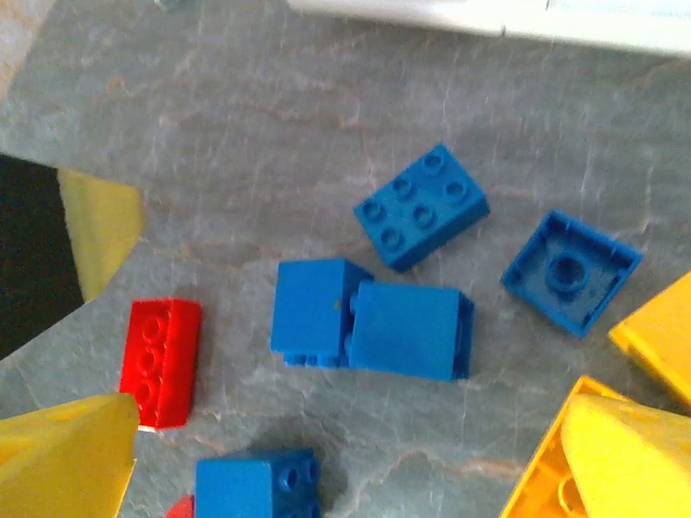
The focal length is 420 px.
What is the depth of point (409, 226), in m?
0.173
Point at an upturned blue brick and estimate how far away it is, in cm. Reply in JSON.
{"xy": [571, 271], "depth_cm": 14.5}
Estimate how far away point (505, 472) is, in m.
0.153
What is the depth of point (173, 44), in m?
0.312
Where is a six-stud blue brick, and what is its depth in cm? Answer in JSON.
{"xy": [421, 206], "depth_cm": 17.0}
